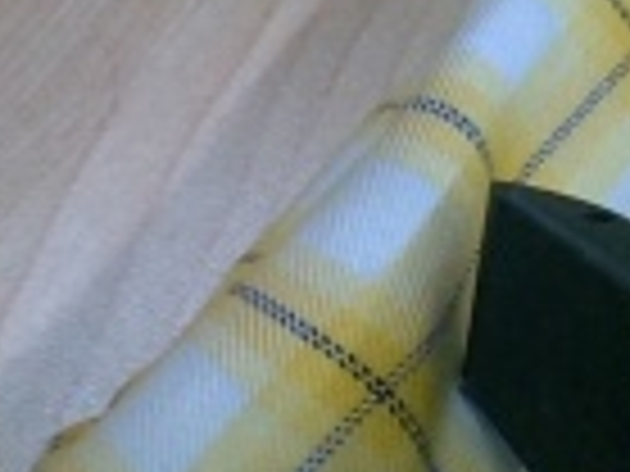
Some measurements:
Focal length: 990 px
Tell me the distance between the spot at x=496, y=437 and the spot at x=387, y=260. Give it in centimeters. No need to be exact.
2 centimeters
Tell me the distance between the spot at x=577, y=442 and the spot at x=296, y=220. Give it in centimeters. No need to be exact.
4 centimeters
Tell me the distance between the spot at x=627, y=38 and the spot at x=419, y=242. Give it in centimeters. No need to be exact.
5 centimeters
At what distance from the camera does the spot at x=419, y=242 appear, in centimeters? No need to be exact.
10 centimeters
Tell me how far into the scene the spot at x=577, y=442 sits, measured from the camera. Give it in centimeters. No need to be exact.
9 centimeters
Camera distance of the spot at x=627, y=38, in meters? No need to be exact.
0.13 meters
